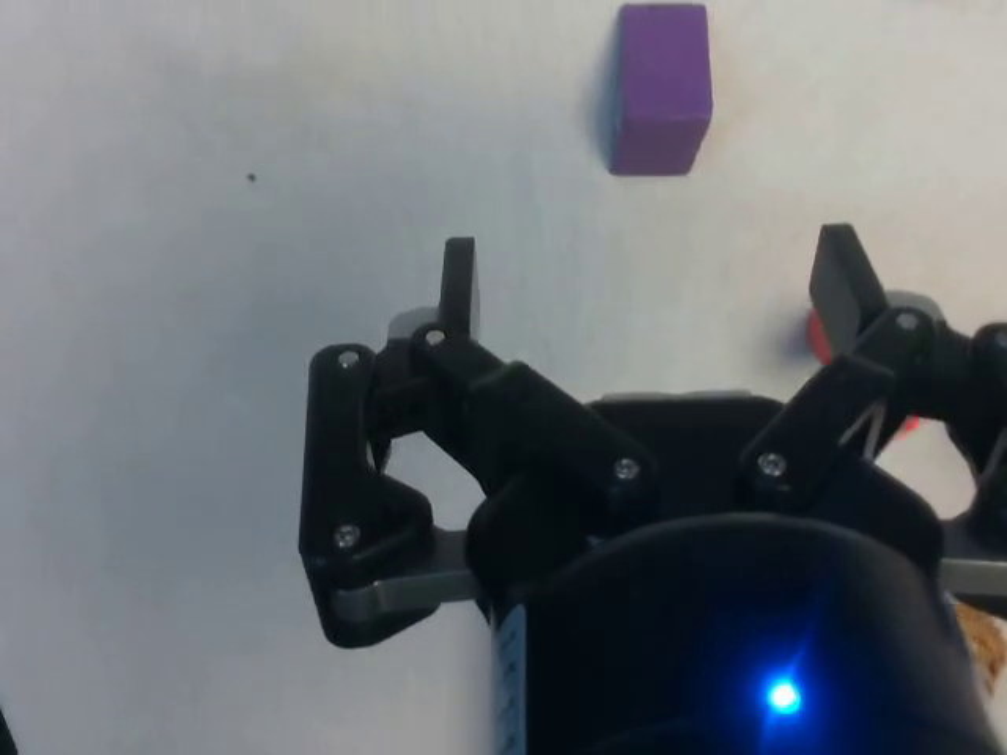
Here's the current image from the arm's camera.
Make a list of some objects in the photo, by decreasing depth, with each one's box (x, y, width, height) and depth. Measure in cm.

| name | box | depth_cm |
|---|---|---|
| red object | [807, 310, 113, 124] | 37.7 |
| purple block | [610, 5, 103, 171] | 30.5 |

